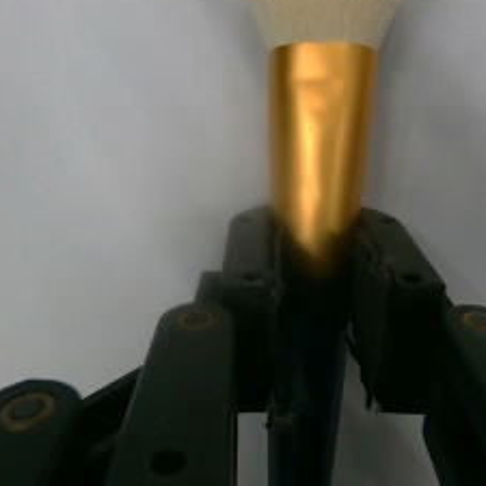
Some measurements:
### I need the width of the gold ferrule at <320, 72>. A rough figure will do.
That'd be about 0.02 m.

